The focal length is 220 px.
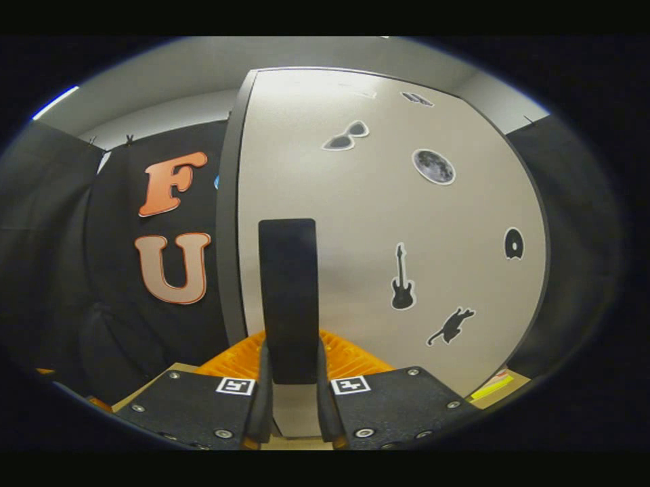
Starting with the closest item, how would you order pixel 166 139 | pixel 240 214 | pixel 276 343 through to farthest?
pixel 276 343 → pixel 240 214 → pixel 166 139

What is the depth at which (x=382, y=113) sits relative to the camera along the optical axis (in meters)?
0.190

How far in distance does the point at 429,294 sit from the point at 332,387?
13.5 centimetres

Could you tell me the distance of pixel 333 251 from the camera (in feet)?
0.532

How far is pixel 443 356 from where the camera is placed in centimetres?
16.8

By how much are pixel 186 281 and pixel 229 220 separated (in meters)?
0.605

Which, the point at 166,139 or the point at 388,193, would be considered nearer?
the point at 388,193

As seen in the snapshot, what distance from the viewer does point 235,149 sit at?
0.536 ft

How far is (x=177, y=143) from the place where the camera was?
590 mm

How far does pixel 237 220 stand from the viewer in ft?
0.512

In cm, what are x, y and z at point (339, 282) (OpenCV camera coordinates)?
(1.1, 3.3, 16.0)

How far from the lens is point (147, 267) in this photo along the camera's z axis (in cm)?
57.4

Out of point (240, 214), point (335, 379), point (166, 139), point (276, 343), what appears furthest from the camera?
point (166, 139)

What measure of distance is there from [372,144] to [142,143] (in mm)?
923

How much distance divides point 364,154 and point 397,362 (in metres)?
0.213

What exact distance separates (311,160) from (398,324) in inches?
6.77

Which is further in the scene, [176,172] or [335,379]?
[176,172]

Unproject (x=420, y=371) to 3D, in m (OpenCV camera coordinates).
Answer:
(0.044, 0.061, 0.071)

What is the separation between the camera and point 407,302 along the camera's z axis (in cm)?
16.6

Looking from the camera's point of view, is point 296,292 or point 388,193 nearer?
point 296,292

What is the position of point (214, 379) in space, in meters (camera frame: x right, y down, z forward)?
(-0.042, 0.063, 0.062)

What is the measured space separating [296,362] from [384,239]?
12.0 centimetres

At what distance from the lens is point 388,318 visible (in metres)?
0.163
